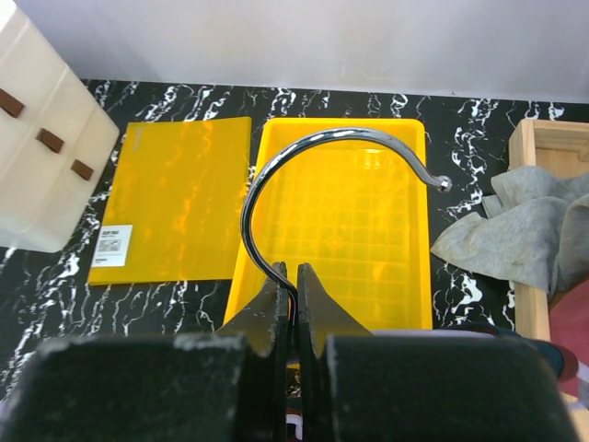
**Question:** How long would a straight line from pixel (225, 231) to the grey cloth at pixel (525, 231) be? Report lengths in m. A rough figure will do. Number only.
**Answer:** 0.42

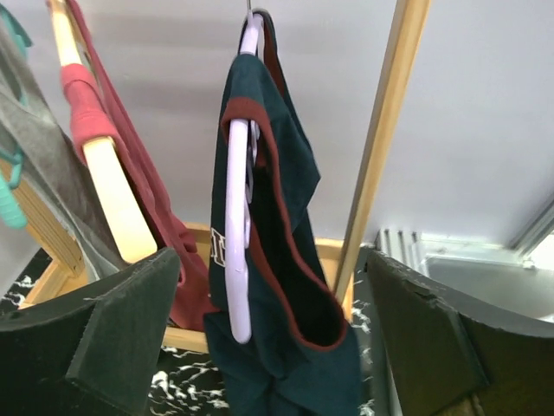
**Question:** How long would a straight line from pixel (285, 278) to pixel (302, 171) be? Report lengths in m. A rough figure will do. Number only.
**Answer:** 0.11

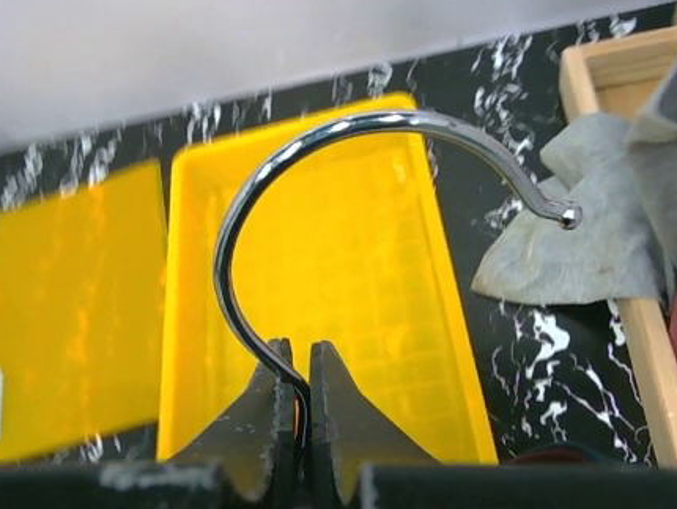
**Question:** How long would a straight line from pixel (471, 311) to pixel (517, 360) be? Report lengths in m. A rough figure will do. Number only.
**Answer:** 0.06

